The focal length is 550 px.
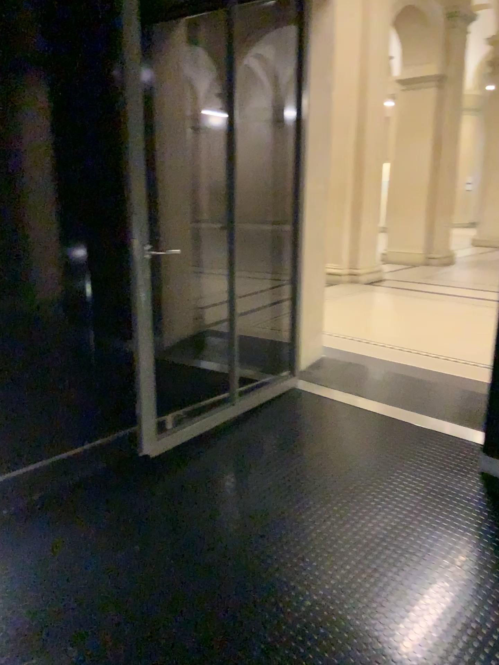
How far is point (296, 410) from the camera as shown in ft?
11.3

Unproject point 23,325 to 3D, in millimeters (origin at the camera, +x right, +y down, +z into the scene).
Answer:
(-999, -2, 2457)

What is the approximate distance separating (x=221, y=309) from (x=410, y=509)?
1.46 metres

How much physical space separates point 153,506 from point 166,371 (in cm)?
82

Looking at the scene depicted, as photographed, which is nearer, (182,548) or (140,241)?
(182,548)

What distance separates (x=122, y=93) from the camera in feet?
8.54

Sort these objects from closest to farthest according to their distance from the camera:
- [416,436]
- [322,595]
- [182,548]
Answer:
[322,595] < [182,548] < [416,436]

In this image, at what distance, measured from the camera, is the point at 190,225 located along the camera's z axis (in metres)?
3.10

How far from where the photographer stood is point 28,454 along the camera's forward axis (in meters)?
2.58

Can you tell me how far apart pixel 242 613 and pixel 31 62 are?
2.29 metres

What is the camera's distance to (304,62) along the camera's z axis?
3760mm

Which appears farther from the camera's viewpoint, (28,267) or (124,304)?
(124,304)

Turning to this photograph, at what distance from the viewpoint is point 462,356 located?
4.47 m

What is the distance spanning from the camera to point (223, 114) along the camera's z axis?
2926mm

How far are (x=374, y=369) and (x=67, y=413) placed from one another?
234 centimetres

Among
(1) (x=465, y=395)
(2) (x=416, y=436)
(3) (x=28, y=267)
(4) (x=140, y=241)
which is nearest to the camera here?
(3) (x=28, y=267)

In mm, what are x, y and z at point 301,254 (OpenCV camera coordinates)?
(389, -519, 4062)

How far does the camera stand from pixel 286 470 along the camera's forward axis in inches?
109

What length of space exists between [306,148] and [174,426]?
217cm

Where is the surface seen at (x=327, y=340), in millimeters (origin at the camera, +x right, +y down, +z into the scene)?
(700, 134, 4898)

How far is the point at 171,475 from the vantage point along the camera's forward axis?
2.75 m

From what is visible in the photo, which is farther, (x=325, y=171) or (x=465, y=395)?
(x=325, y=171)

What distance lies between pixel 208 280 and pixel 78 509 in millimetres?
1369
